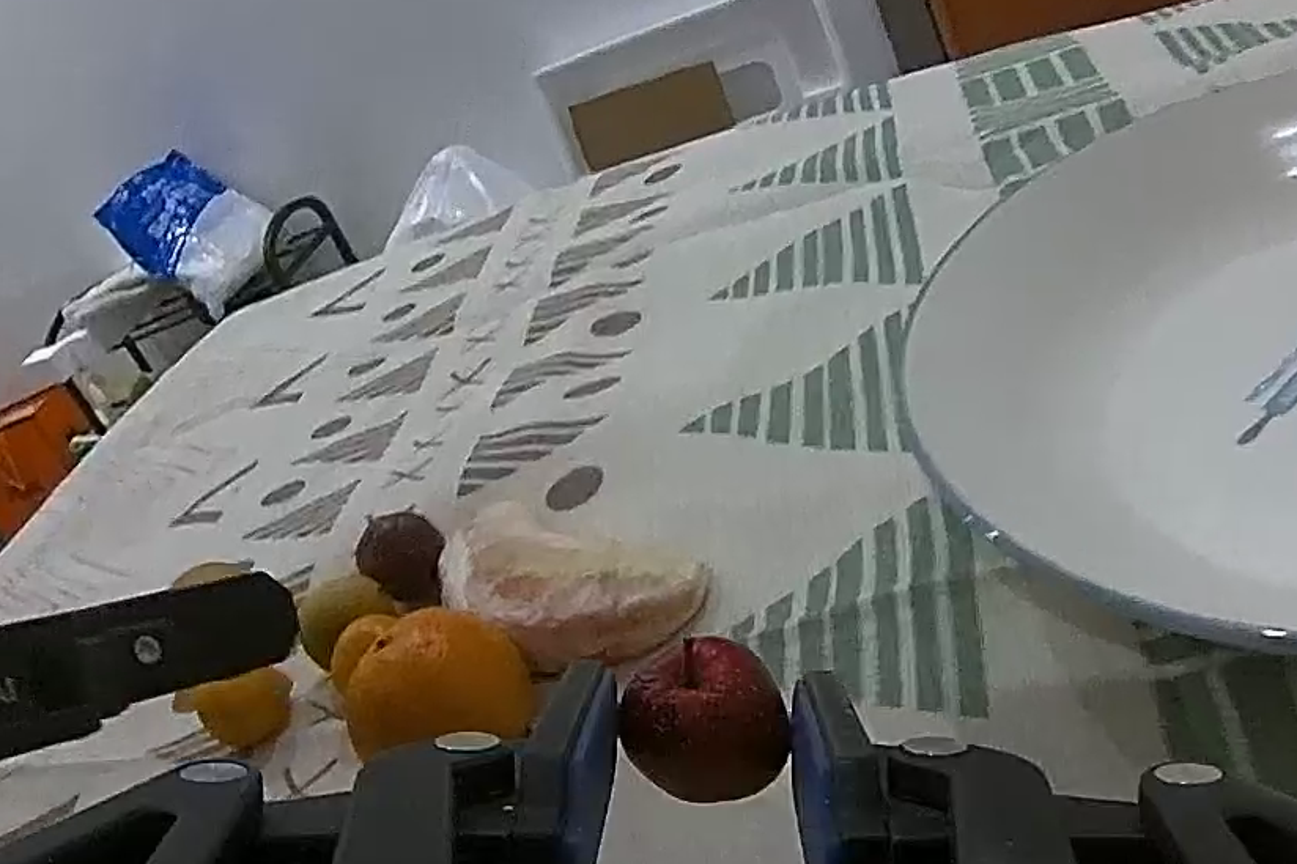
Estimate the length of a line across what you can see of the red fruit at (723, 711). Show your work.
True size ≈ 1.8 cm
Opposite edges: (640, 768), (772, 679)
Apparent size = √((772 − 640)² + (768 − 679)²) = 159 px
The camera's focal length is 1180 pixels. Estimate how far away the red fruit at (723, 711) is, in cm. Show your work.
Depth = focal length × true size / apparent size = 1180 × 1.8 / 159 = 13.4 cm
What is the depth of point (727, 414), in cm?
32.6
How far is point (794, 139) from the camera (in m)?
0.492
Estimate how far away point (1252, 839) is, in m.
0.078
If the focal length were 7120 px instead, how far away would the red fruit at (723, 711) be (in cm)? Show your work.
Depth = focal length × true size / apparent size = 7120 × 1.8 / 159 = 80.6 cm
